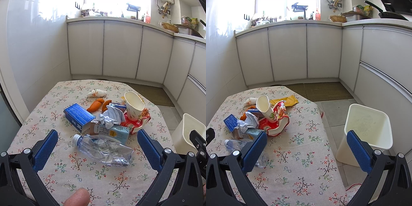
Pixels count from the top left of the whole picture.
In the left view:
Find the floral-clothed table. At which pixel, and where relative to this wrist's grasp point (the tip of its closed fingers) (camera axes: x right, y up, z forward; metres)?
[47,114], offset (-0.230, -0.013, 0.240)

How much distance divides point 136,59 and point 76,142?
103.6 centimetres

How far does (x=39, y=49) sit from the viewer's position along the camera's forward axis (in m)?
0.502

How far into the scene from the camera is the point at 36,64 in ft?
1.662

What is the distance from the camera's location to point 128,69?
41.60 inches

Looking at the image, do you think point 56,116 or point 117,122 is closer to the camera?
point 117,122

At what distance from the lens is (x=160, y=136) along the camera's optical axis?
0.312m

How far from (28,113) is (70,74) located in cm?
88.0

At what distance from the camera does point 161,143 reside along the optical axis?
0.288 meters

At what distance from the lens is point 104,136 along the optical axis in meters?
0.298

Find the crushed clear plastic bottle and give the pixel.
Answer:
[103,149]

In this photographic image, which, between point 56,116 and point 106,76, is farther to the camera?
point 106,76

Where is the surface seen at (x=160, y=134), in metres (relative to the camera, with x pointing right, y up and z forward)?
(0.225, -0.120, 0.317)

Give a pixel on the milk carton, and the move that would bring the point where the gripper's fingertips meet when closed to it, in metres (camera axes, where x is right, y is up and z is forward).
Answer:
(110, 132), offset (0.031, -0.053, 0.154)

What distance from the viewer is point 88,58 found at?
101.3cm

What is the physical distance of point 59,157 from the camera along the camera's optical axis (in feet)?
0.784

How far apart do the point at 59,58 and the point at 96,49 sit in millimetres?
404

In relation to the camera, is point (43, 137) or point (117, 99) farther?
point (117, 99)

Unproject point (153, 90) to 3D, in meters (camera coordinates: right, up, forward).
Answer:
(0.632, 0.156, 1.097)

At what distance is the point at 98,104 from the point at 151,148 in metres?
0.348
